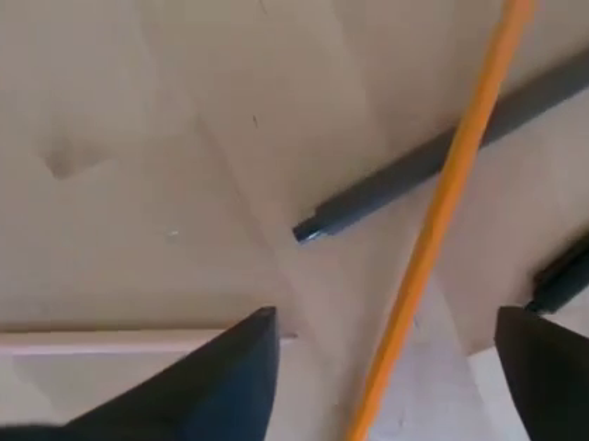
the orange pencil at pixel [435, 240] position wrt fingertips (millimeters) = right 17 / up 12 / forward 31
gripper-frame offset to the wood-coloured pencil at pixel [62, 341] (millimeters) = left 104 / down 26 / forward 35
